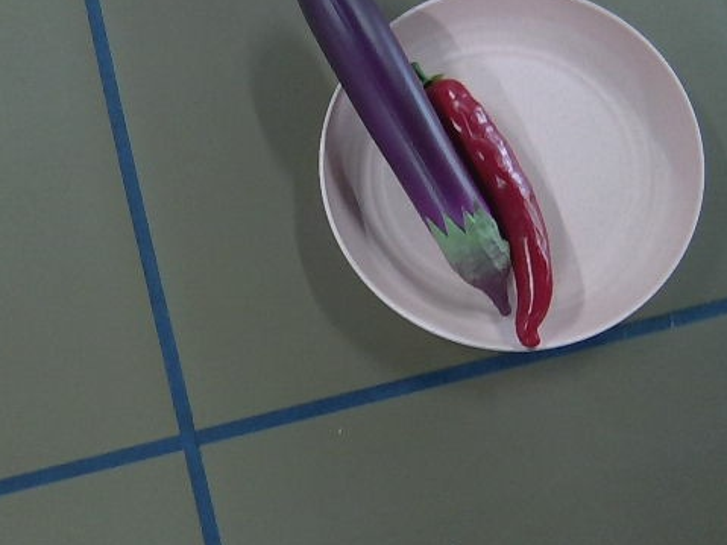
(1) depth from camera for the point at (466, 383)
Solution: 440 mm.
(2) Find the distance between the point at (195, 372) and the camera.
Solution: 441 mm.
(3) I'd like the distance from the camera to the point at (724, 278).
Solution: 447 mm.
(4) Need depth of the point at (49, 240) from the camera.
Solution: 451 mm.
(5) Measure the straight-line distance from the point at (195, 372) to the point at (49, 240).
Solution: 130 mm.
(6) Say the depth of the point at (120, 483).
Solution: 433 mm.
